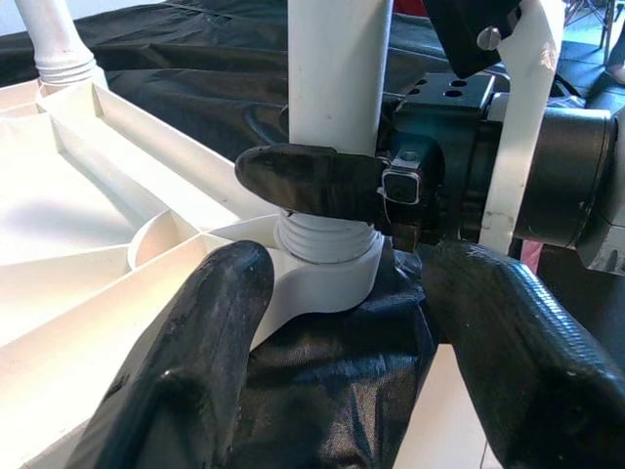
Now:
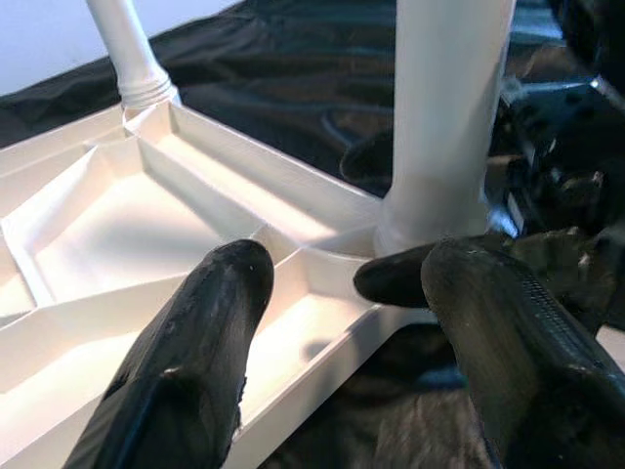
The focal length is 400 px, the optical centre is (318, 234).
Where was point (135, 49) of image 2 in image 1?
[55, 24]
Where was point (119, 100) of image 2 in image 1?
[37, 75]
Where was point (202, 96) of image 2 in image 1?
[132, 81]
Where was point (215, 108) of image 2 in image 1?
[142, 95]
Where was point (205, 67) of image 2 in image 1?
[140, 54]
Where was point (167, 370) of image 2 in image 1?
on the gripper
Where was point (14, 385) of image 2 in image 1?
out of view
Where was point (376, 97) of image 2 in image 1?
hidden
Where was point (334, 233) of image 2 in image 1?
[235, 222]
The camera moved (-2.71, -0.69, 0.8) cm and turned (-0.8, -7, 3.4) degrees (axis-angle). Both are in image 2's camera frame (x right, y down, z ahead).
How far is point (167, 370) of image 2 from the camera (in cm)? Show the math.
Same point in image 1: it moves with the camera, so can't triangulate
Depth ≈ 5.8 cm
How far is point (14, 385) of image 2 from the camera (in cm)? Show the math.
Same point in image 1: out of view, so can't triangulate
Depth ≈ 16.6 cm
